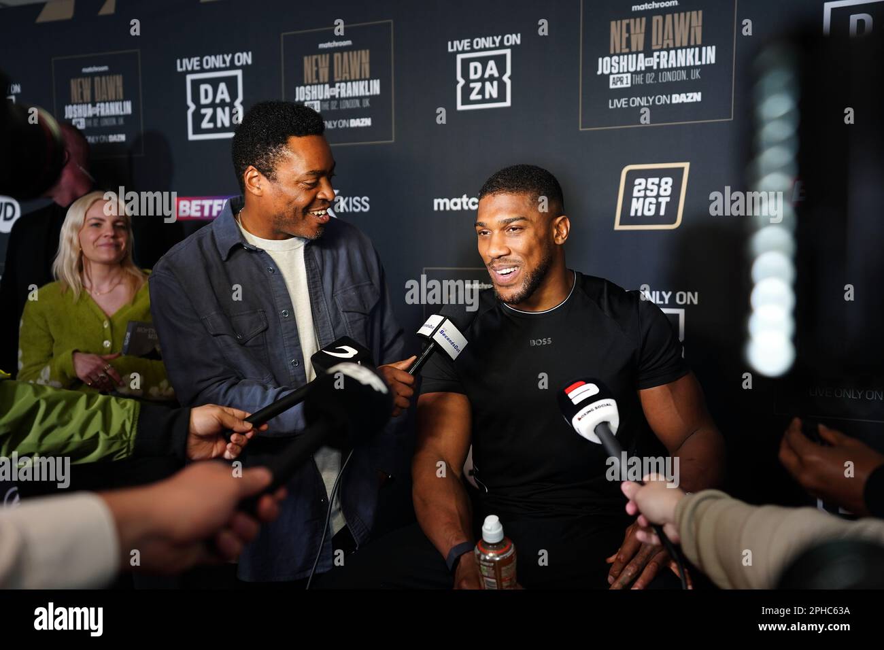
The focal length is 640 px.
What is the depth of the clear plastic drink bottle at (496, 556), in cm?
118.3
